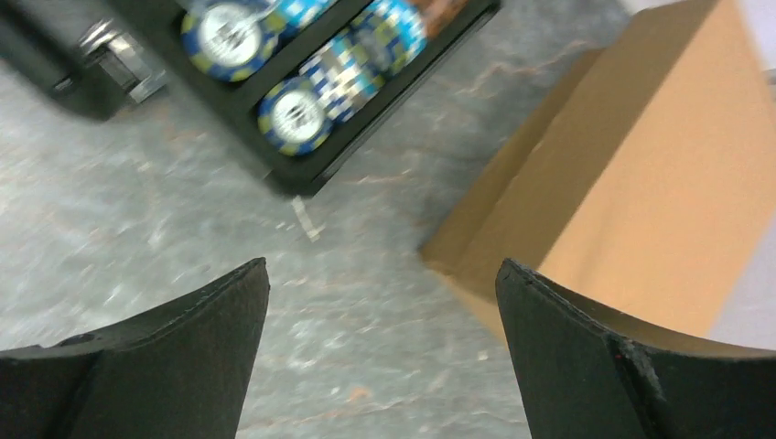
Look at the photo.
the foam-lined black case located at (300, 174) L/R of the gripper: Left
the box located at (620, 197) L-R distance from jaws: 6 in to the right
jaw tips to the foam-lined black case located at (300, 174) forward along the gripper's pointing direction: 3 in
gripper advance needed to reach the box located at (620, 197): 3 in
